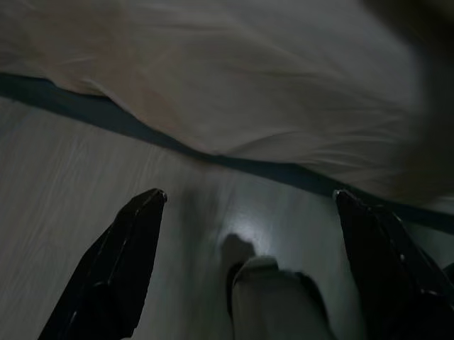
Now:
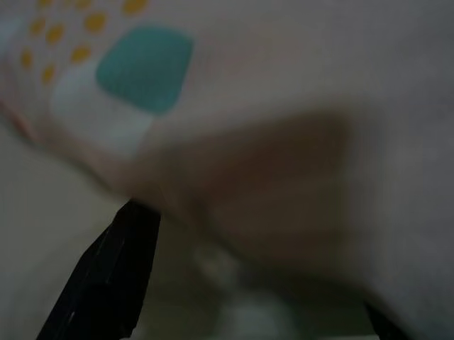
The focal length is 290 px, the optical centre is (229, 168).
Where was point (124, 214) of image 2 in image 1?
on the gripper
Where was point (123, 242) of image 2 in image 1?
on the gripper
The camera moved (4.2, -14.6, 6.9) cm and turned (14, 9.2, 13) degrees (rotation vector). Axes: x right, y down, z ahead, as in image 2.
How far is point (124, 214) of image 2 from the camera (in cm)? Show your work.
Same point in image 1: it moves with the camera, so can't triangulate
Estimated depth: about 8.6 cm
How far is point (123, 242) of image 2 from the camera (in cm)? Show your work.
Same point in image 1: it moves with the camera, so can't triangulate
Estimated depth: about 7.7 cm
